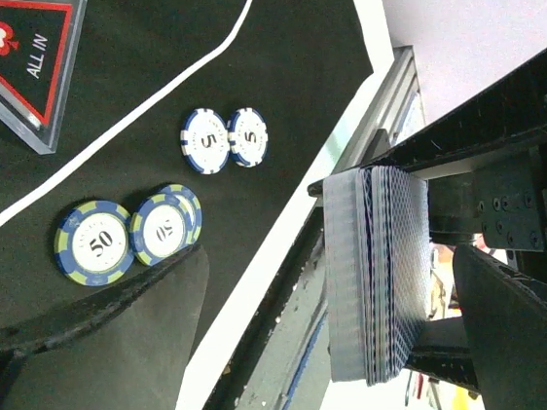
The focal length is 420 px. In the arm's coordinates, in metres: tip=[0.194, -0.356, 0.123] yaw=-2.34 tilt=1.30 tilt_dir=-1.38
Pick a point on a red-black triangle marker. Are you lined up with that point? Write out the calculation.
Red-black triangle marker: at (1, 40)
Where the gripper would land if it went straight down: (328, 251)
Offset right in the image ~ -0.052 m
Offset up in the image ~ 0.077 m
Image right, in the arm's axes = (cos(yaw), sin(yaw)) = (cos(-2.34), sin(-2.34)) = (-0.696, -0.718)
Image up, in the arm's axes = (-sin(yaw), cos(yaw)) = (0.718, -0.696)
Move = offset right * image right + offset up * image up = -0.052 * (-0.696, -0.718) + 0.077 * (0.718, -0.696) = (0.091, -0.016) m
New position = tip + move = (0.194, -0.356) + (0.091, -0.016) = (0.285, -0.372) m
Length of the move = sqrt(0.091**2 + (-0.016)**2) = 0.092 m
Lined up (within 0.02 m)? 0.092 >= 0.02, so no
